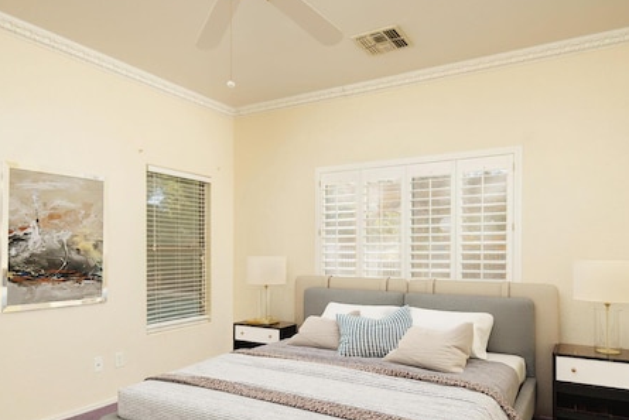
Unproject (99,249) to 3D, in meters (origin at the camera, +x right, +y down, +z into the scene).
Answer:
(-1.86, 0.35, 4.05)

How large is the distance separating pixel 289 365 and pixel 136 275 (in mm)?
2022

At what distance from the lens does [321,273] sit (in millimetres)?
4817

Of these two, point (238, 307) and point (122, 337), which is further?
point (238, 307)

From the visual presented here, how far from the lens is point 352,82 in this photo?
4688 millimetres

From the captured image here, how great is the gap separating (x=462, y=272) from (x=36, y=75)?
3.82 m

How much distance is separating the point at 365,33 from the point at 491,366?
2631mm

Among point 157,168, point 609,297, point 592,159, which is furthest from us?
point 157,168

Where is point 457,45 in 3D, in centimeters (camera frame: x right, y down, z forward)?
(117, -133, 383)

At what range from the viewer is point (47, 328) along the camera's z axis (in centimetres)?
364

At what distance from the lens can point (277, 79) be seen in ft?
15.2

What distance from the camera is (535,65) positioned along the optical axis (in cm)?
390

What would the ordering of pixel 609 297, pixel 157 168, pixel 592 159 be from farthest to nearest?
pixel 157 168 > pixel 592 159 > pixel 609 297

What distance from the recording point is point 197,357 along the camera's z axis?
4.95 metres

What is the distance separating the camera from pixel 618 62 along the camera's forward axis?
141 inches

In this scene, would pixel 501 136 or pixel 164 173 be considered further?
pixel 164 173

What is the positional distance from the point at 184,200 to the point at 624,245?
4.09 m

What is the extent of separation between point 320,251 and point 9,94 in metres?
2.94

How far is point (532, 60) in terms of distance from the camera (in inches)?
153

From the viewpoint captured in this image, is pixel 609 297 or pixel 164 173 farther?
pixel 164 173

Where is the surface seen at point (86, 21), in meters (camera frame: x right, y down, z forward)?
(-1.66, -1.36, 3.54)

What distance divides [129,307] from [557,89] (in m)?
4.19

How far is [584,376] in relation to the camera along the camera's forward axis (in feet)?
10.2
